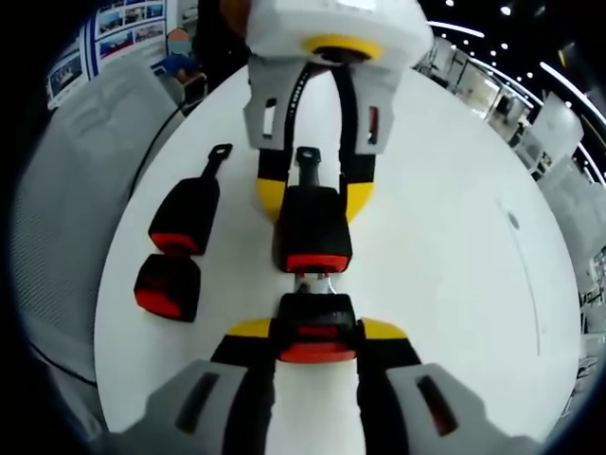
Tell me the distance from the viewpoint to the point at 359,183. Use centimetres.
Roughly 13.8 cm
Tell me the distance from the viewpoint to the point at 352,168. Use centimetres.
Roughly 13.0 cm
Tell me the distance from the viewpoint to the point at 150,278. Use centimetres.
Roughly 10.5 cm
